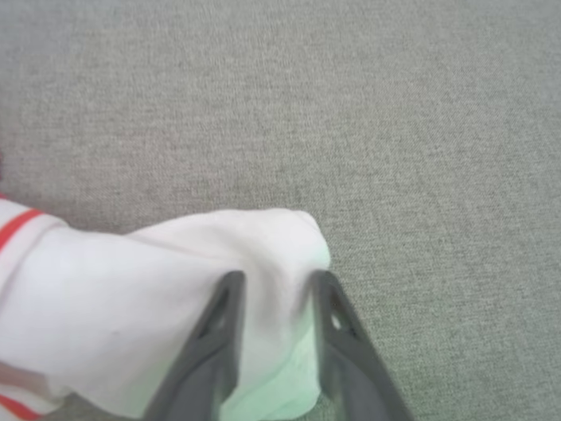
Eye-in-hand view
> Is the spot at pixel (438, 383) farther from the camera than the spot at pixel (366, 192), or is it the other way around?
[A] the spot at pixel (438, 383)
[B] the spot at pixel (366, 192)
[B] the spot at pixel (366, 192)
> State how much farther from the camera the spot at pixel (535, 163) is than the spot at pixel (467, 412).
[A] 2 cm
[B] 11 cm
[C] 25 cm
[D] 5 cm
[D] 5 cm
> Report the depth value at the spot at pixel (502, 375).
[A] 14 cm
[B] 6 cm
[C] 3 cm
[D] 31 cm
[A] 14 cm
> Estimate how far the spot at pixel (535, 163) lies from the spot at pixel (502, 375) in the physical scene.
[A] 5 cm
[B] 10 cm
[B] 10 cm
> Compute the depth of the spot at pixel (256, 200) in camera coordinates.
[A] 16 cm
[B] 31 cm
[A] 16 cm
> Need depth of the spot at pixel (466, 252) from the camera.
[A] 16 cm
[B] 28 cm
[A] 16 cm
